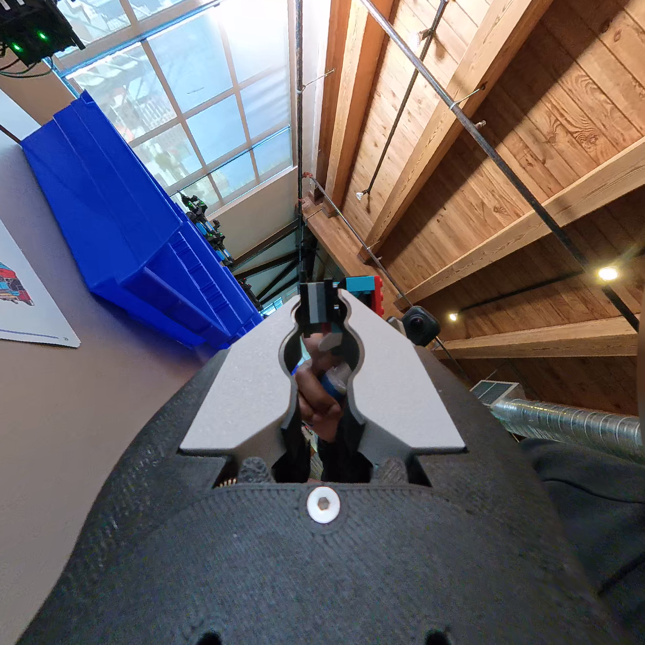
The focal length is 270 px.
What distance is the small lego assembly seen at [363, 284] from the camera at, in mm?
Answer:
The small lego assembly seen at [363, 284] lies at roughly 150 millimeters from the camera.
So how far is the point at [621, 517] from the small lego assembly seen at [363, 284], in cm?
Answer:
As the crow flies, the point at [621, 517] to the small lego assembly seen at [363, 284] is 31.2 centimeters.
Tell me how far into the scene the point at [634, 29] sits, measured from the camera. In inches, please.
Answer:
The distance between the lens and the point at [634, 29] is 58.0 inches.
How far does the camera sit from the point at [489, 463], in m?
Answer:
The point at [489, 463] appears at a camera distance of 0.061 meters.
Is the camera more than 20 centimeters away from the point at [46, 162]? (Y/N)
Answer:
Y
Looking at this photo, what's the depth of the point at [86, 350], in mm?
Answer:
The range from the camera to the point at [86, 350] is 193 millimeters.
